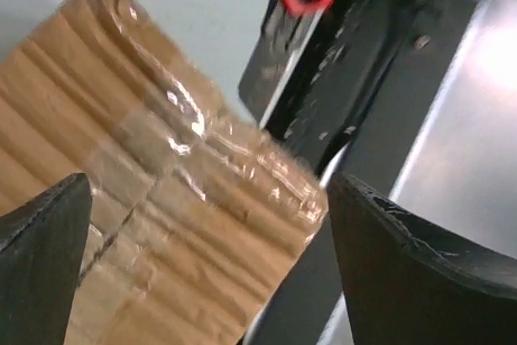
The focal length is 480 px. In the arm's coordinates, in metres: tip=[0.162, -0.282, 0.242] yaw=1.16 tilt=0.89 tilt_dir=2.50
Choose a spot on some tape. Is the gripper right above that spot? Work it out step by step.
Tape: at (187, 153)
Where the gripper would land: (187, 171)
Error right in the picture ≈ 0.000 m
Error up in the picture ≈ 0.007 m
Picture right, in the arm's axes = (cos(yaw), sin(yaw)) = (cos(1.16), sin(1.16)) = (0.399, 0.917)
Picture up, in the arm's axes = (-sin(yaw), cos(yaw)) = (-0.917, 0.399)
Move = error right × picture right + error up × picture up = 0.000 × (0.399, 0.917) + 0.007 × (-0.917, 0.399) = (-0.006, 0.003) m
Target = tip + move = (0.162, -0.282) + (-0.006, 0.003) = (0.156, -0.279) m
Distance to move = √((-0.006)² + 0.003²) = 0.007 m
Lined up (within 0.02 m)? 0.007 < 0.02, so yes
